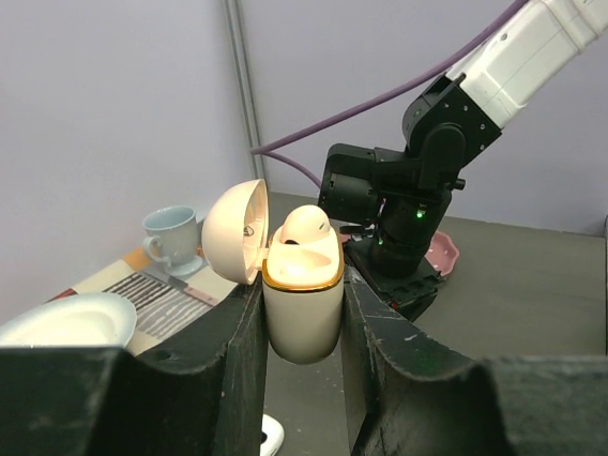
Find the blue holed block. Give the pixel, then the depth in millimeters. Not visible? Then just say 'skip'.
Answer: skip
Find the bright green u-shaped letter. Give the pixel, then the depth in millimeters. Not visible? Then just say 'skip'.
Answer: skip
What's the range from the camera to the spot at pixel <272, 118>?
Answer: Roughly 966 mm.
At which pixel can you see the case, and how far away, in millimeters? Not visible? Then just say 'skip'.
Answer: <302, 308>, 107 mm
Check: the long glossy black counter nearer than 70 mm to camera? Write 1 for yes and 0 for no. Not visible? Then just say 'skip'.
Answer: skip
